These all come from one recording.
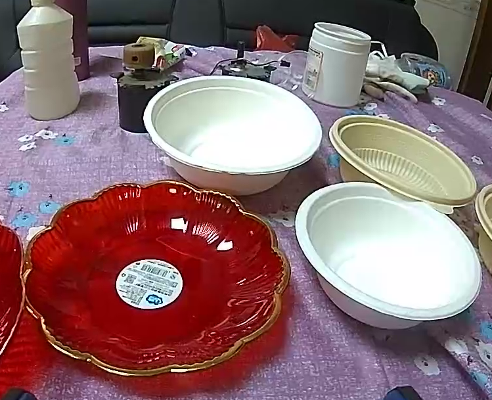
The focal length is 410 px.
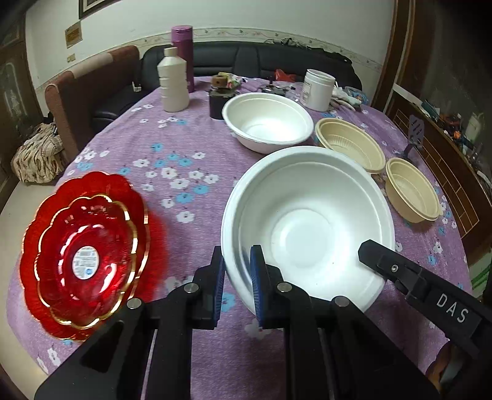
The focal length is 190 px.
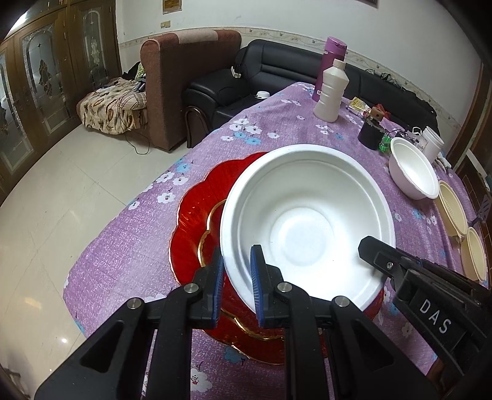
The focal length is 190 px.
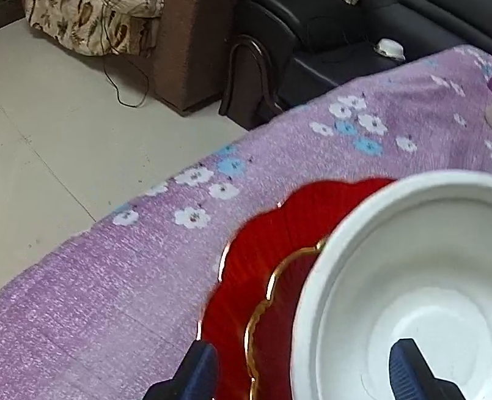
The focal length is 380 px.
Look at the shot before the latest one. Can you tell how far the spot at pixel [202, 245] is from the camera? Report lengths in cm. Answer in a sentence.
Along the camera's viewing axis, the spot at pixel [202, 245] is 15.4 centimeters out.

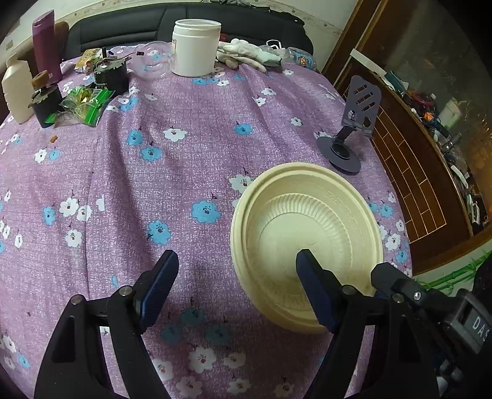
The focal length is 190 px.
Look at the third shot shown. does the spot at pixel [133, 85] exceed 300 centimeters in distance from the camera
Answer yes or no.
no

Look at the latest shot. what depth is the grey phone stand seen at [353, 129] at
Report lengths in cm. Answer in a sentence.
Measured from the camera, the grey phone stand seen at [353, 129] is 22.5 centimeters away.

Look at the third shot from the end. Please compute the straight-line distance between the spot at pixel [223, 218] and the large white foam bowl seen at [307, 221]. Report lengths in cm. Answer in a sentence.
A string stretched from the spot at pixel [223, 218] to the large white foam bowl seen at [307, 221] would measure 8.3 centimeters.

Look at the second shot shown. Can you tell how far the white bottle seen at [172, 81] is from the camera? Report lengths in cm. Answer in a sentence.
The depth of the white bottle seen at [172, 81] is 34.4 centimeters.

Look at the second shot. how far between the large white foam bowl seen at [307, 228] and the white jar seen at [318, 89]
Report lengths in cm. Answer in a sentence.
The white jar seen at [318, 89] lies at a distance from the large white foam bowl seen at [307, 228] of about 42.9 centimeters.

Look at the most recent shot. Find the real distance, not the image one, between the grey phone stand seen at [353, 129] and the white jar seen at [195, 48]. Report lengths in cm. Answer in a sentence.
The Euclidean distance from the grey phone stand seen at [353, 129] to the white jar seen at [195, 48] measures 28.3 centimeters.

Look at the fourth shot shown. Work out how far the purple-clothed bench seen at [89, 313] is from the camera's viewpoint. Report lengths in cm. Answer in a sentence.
The camera sees the purple-clothed bench seen at [89, 313] at a depth of 18.0 centimeters.

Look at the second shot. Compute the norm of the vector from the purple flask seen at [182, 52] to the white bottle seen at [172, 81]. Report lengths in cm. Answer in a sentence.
In the real scene, the purple flask seen at [182, 52] and the white bottle seen at [172, 81] are separated by 14.6 centimeters, point to point.

